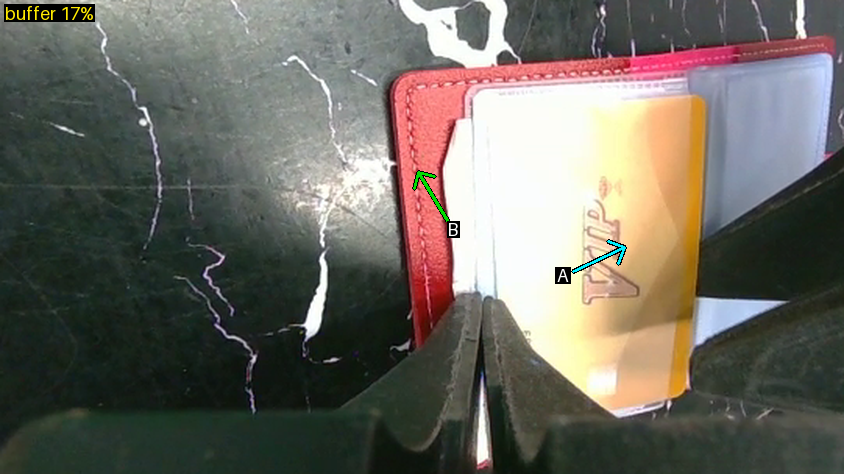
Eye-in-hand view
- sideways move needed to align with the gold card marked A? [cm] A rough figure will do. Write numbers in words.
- right: four centimetres
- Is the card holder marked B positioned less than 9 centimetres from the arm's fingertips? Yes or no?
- yes
